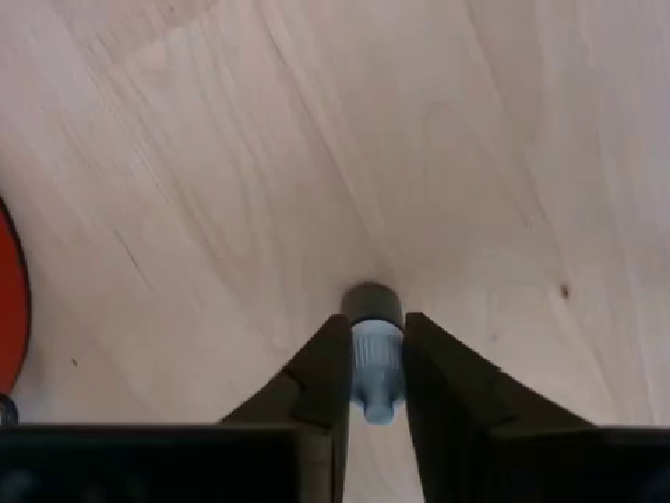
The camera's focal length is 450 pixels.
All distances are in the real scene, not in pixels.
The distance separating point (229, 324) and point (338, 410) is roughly eight centimetres.
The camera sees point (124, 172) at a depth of thirteen centimetres.
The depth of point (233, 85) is twelve centimetres.
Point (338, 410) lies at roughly seven centimetres from the camera.
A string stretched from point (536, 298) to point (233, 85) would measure eleven centimetres.
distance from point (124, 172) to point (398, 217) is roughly eight centimetres
